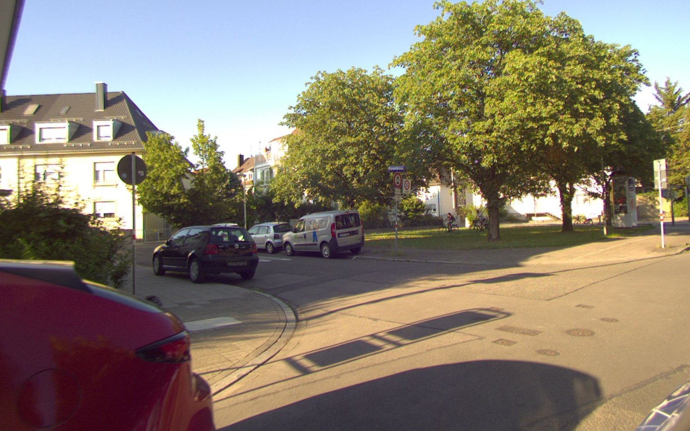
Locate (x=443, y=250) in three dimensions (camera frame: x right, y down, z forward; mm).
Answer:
(3773, 1271, 16522)

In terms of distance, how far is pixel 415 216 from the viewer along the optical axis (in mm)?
47323

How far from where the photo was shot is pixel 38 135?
112ft

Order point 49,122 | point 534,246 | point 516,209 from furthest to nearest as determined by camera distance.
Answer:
point 516,209 > point 49,122 > point 534,246

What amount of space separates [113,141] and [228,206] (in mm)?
11429

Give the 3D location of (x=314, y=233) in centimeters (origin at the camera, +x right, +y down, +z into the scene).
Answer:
(-128, 71, 1772)

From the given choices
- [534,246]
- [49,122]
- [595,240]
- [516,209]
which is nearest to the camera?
[534,246]

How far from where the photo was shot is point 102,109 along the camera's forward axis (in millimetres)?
37025

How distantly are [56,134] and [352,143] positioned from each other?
30.3 m

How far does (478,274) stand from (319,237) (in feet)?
27.4

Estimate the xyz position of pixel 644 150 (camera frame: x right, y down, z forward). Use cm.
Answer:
(1701, -356, 2485)

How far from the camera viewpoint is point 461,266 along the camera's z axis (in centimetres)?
1207

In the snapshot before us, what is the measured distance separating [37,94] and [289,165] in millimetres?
29104

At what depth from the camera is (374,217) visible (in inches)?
1693

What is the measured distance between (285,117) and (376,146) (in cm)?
631

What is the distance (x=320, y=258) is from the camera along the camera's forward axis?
1547 centimetres

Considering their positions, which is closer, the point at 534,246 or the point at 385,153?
the point at 534,246

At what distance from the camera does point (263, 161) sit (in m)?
45.7

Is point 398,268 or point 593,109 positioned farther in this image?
point 593,109

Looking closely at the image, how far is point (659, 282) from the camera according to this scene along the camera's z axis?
8334 mm

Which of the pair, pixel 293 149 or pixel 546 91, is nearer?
pixel 546 91

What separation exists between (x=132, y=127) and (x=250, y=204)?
40.7 ft

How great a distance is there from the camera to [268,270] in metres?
12.3
